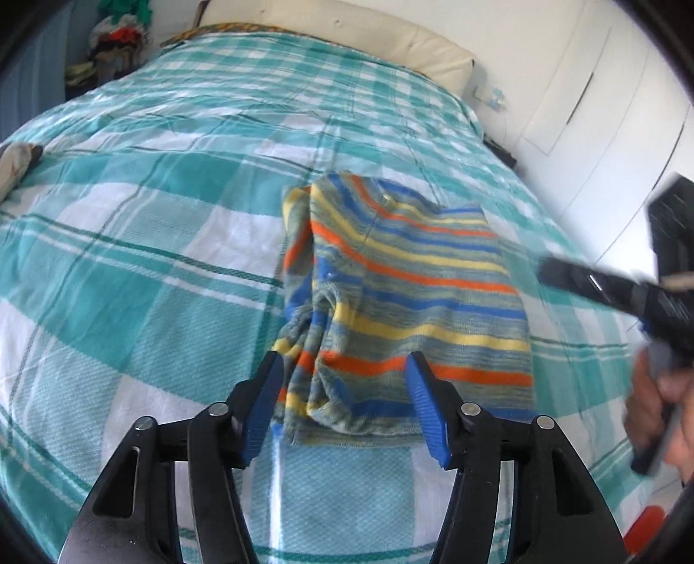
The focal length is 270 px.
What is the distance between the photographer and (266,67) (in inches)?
32.09

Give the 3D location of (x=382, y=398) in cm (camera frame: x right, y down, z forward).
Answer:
(2.2, 6.3, 14.2)

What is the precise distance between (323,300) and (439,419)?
0.361 feet

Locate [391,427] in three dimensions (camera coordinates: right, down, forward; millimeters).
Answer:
(26, 78, 134)

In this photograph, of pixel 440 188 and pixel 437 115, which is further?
pixel 437 115

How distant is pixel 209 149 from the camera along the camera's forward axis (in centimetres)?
27.8

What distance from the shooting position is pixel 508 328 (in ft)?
0.597

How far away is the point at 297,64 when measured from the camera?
0.866 metres

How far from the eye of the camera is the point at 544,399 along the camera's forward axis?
18.3cm

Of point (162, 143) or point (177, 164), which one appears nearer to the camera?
point (177, 164)

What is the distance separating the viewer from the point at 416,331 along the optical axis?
0.176 meters

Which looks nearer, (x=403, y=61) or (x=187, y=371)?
(x=187, y=371)

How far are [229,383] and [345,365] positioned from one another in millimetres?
68

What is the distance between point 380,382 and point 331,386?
0.099ft

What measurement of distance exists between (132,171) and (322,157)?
0.817 ft

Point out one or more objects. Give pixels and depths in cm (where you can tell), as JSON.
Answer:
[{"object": "small knit garment", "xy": [403, 294], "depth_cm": 19.4}, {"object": "teal checked bedspread", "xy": [165, 243], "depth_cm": 17.9}, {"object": "cream headboard cushion", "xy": [347, 39]}]

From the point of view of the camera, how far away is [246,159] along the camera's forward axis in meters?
0.277

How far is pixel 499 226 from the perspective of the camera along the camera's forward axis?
1.232 feet
